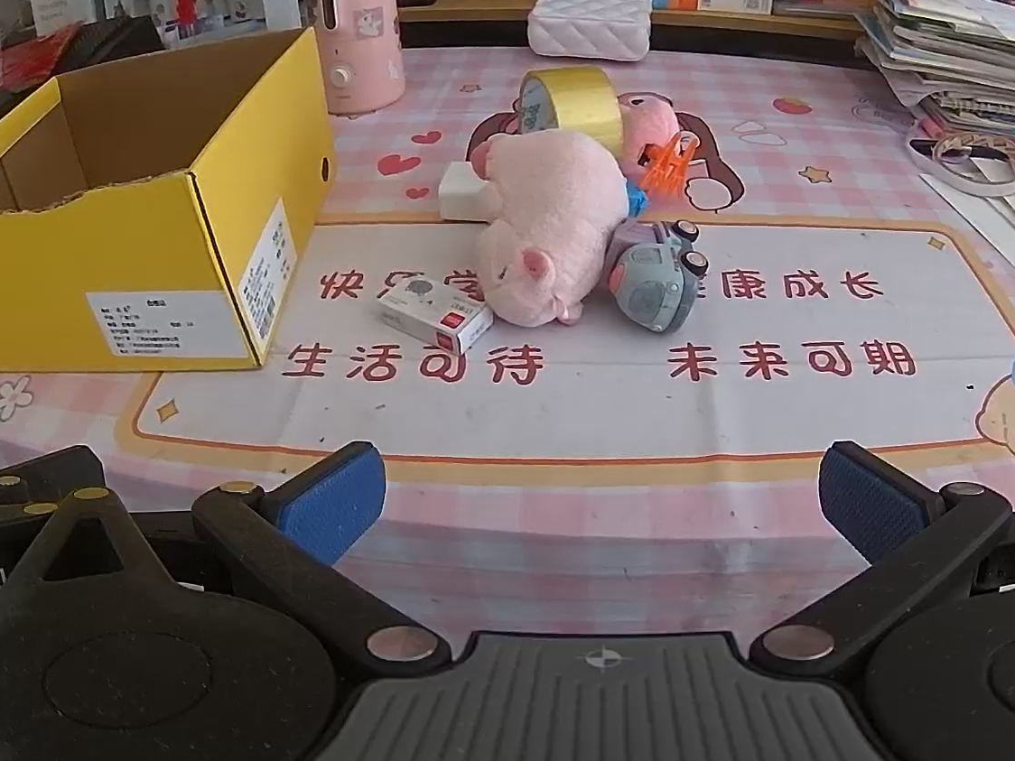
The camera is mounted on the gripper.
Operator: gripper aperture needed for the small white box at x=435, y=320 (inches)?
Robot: 1.3
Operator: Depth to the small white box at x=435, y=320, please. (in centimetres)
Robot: 33.2
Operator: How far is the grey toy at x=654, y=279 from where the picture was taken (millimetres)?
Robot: 325
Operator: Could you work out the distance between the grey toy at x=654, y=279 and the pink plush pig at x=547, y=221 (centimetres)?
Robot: 5.9
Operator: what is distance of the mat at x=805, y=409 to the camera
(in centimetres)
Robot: 31.0
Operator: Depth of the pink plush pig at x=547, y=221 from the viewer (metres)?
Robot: 0.329
